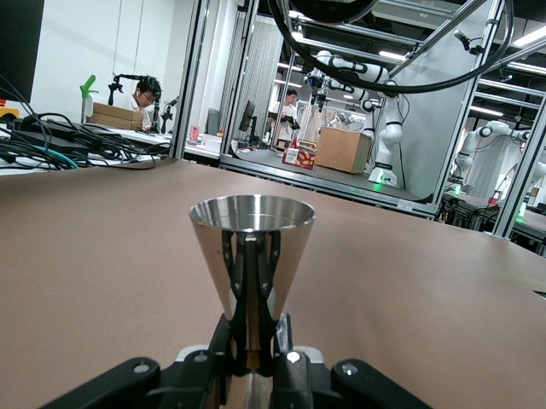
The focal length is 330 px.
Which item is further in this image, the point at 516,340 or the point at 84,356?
the point at 516,340

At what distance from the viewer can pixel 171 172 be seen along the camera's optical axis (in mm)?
930

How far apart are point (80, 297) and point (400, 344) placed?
286 mm

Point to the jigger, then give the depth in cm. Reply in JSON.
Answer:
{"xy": [252, 256], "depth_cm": 10.5}

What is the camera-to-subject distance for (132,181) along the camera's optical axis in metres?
0.725

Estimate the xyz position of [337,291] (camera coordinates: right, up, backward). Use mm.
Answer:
(74, -101, -396)

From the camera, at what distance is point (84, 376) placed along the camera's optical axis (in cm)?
19.5

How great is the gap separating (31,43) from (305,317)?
1.073m

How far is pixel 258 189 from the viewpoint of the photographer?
3.242 feet

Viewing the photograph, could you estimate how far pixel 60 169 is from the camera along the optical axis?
0.677 m

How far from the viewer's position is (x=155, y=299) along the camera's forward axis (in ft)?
0.958

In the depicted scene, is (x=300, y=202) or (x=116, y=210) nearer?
(x=300, y=202)

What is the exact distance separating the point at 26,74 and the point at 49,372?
3.372 ft

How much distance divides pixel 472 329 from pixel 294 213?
1.148 ft

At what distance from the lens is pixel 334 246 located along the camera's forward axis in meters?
0.582

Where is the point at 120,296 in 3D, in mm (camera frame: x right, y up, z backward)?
(-133, -77, -283)

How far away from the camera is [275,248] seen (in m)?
0.106

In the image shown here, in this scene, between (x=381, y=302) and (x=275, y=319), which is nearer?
(x=275, y=319)
